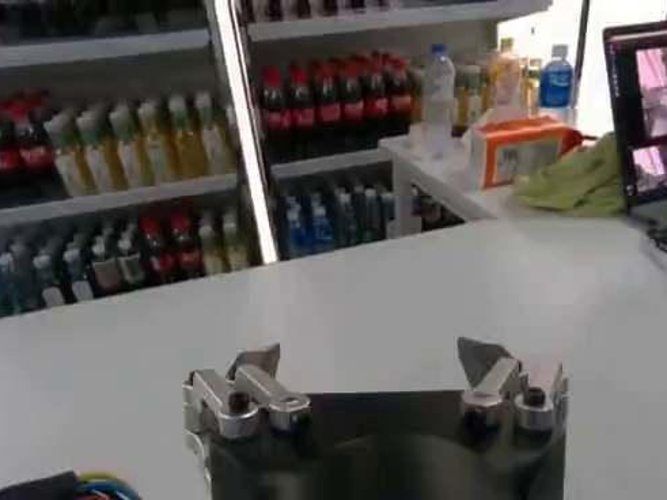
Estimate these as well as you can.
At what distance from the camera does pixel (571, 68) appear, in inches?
32.8 inches.
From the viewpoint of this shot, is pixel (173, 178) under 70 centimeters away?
No.
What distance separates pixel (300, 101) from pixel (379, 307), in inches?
36.0 inches.
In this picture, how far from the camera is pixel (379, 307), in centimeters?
46.2 centimeters.
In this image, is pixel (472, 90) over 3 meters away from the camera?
No.
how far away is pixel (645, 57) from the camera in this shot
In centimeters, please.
57.9 centimeters.
